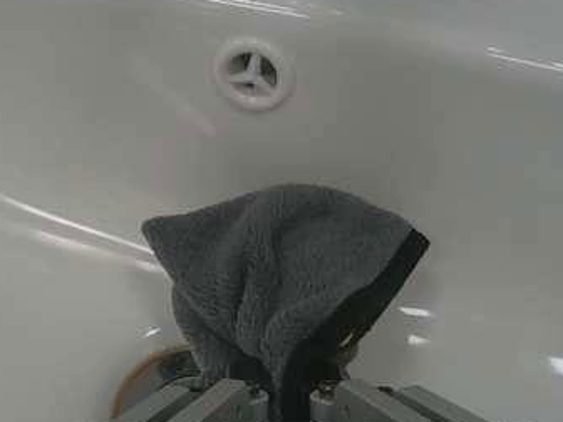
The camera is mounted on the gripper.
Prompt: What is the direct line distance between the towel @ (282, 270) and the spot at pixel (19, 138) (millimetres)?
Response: roughly 133 mm

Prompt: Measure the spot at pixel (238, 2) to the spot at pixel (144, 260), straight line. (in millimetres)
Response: About 116 mm, straight-line.

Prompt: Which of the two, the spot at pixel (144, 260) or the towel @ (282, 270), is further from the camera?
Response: That would be the spot at pixel (144, 260).

